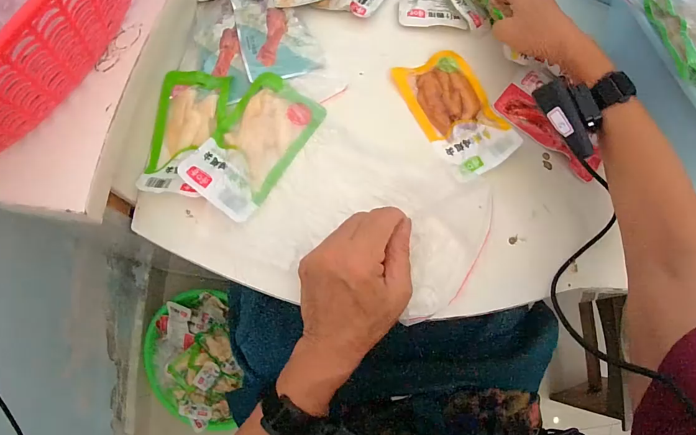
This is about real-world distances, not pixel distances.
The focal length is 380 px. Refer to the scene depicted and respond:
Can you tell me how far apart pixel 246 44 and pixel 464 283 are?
32.2 centimetres

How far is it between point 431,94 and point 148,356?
0.835 metres

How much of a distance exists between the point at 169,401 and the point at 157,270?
1.076 feet

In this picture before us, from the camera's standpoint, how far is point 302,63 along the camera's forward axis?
372 mm

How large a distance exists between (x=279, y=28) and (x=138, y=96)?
6.62 inches

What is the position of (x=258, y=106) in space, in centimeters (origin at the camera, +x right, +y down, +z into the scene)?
(-8.5, -10.6, 34.8)

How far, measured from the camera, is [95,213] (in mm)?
242

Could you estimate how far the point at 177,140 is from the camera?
0.348 meters

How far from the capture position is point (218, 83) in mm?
355

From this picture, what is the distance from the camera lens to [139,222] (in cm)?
32.7

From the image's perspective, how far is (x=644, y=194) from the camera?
9.01 inches

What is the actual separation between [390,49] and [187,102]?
0.221 m

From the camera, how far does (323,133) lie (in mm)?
357

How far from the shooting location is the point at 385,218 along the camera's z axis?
0.293m

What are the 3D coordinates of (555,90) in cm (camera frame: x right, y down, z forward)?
(17.1, -10.7, 27.1)

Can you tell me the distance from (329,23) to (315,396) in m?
0.377

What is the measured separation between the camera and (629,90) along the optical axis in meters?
0.243

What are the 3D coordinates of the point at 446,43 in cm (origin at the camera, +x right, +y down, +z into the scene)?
(10.8, -19.6, 38.7)
